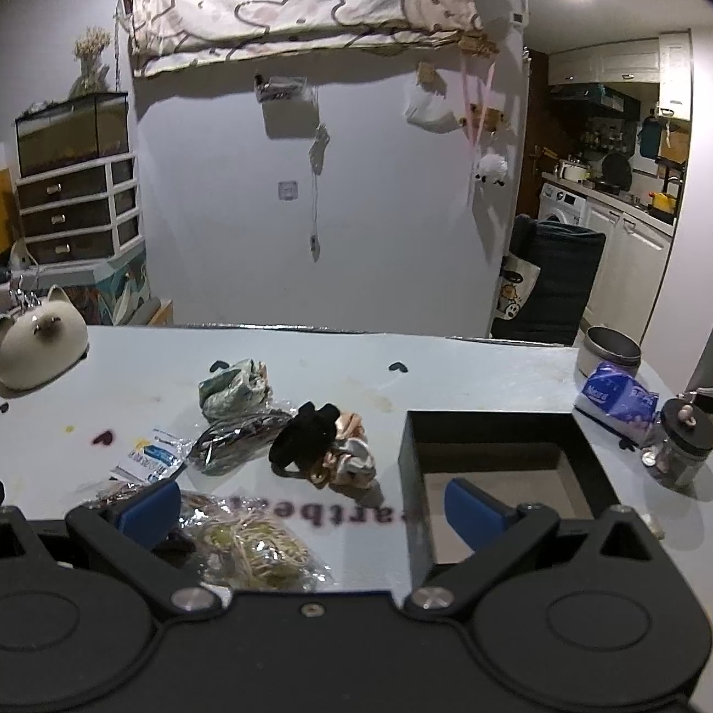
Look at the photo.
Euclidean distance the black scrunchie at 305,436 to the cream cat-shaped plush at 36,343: 436 millimeters
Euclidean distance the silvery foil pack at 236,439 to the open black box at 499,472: 295 millimeters
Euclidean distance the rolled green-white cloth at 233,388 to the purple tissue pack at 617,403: 510 millimeters
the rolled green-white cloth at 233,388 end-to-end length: 90 millimeters
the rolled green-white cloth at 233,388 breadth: 63 millimeters
